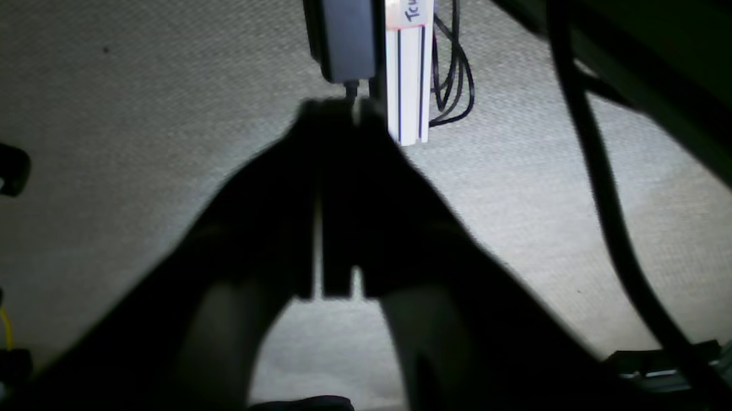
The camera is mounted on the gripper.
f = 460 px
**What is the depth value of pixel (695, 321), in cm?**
140 centimeters

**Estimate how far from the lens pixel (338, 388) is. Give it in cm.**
134 centimeters

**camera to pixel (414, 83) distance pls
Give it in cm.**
61 centimeters

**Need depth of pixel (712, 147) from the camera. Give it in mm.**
125 millimeters

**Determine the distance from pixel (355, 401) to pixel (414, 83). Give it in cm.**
110 centimeters

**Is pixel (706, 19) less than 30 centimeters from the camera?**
yes

